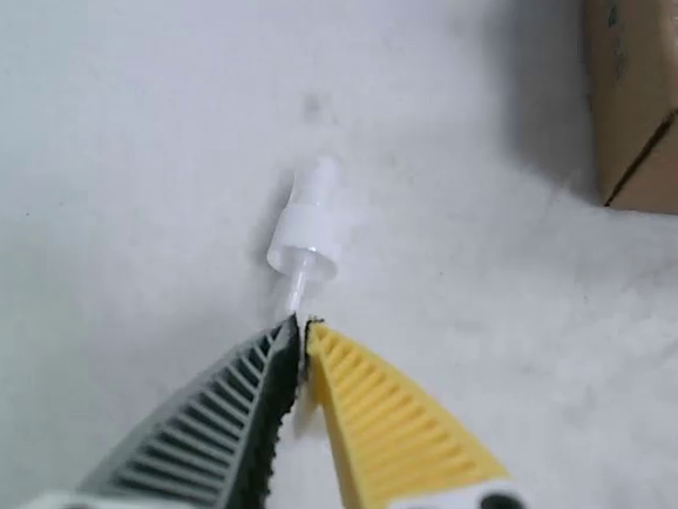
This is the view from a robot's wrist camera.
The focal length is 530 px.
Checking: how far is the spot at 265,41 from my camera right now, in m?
The depth is 0.227 m.
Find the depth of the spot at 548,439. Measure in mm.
Maybe 153 mm.
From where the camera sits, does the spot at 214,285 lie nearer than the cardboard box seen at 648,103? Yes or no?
No
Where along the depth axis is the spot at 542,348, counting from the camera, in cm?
It's roughly 16.4 cm from the lens.
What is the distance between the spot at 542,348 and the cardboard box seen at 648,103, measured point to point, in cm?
It comes to 7.8 cm.
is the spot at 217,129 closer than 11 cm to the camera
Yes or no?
No
